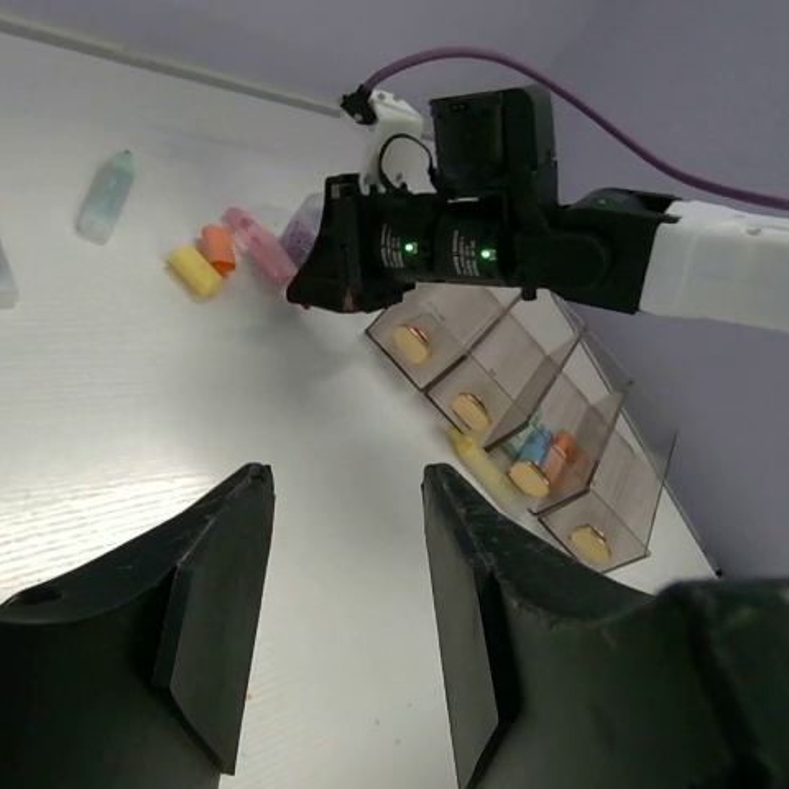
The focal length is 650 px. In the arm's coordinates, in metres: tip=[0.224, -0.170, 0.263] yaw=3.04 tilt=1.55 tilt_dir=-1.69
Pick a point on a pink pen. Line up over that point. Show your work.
Pink pen: at (258, 245)
Going straight down, the gripper lands at: (83, 698)
Offset right in the picture ≈ 0.048 m
Offset up in the picture ≈ 0.364 m
Picture right, in the arm's axes = (cos(yaw), sin(yaw)) = (cos(3.04), sin(3.04)) = (-0.995, 0.101)
Picture up, in the arm's axes = (-sin(yaw), cos(yaw)) = (-0.101, -0.995)
Move = offset right · picture right + offset up · picture up = 0.048 · (-0.995, 0.101) + 0.364 · (-0.101, -0.995) = (-0.085, -0.357) m
Target = tip + move = (0.224, -0.170) + (-0.085, -0.357) = (0.139, -0.527) m
Length of the move = √((-0.085)² + (-0.357)²) = 0.367 m
Lined up to begin with (within 0.02 m)? 0.367 ≥ 0.02, so no
